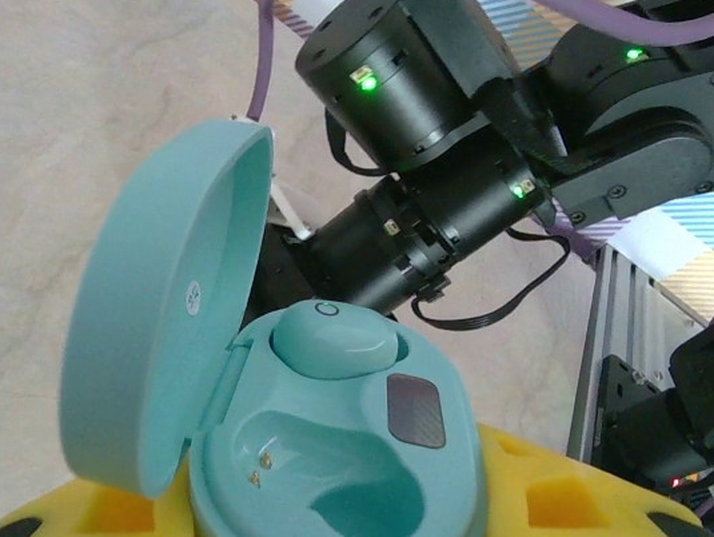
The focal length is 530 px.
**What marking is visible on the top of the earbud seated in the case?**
A dark circle outline.

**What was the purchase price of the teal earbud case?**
The photo cannot show that.

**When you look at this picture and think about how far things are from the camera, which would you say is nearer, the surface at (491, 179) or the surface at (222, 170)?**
surface at (222, 170)

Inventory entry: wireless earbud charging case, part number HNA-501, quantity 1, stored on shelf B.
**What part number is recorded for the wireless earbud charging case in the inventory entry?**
The recorded part number is HNA-501.

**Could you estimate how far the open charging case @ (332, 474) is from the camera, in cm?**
7.0

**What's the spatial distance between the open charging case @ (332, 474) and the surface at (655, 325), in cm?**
66.3

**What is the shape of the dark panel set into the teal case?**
A rounded rectangle.

